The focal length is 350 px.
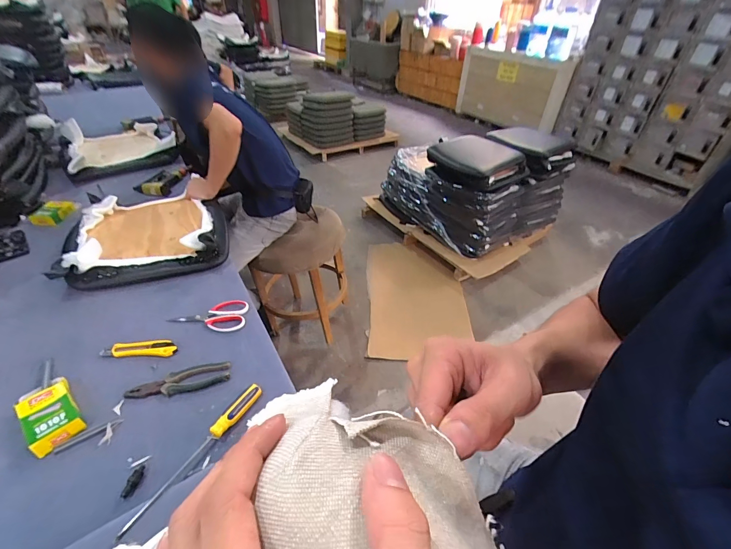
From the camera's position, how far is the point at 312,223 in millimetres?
1540

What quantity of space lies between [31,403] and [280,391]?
462 mm

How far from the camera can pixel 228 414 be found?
25.18 inches

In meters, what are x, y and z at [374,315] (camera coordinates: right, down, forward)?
(0.048, 0.231, 1.938)

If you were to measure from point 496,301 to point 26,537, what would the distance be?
6.927 feet

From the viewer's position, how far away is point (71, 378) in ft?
2.384

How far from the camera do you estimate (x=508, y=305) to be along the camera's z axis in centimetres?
214.4

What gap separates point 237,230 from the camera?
1.348m

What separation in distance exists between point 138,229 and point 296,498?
4.158ft

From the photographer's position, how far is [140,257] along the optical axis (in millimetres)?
1002

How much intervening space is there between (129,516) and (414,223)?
86.20 inches

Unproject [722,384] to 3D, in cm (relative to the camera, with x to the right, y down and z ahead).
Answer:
(18.4, 5.7, 17.8)

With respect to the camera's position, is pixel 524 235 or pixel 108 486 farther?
pixel 524 235

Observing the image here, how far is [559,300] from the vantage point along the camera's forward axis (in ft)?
7.165

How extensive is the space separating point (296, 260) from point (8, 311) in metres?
0.847

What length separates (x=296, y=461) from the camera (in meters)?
0.142

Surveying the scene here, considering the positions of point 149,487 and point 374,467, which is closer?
point 374,467

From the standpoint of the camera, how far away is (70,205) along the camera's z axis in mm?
1338

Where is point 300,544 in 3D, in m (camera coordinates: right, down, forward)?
(-0.024, 0.098, 0.126)

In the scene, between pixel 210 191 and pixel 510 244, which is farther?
pixel 510 244

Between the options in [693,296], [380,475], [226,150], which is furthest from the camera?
[226,150]

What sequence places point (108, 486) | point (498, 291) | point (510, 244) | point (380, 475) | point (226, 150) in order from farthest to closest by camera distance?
point (510, 244)
point (498, 291)
point (226, 150)
point (108, 486)
point (380, 475)

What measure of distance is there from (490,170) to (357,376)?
4.661ft
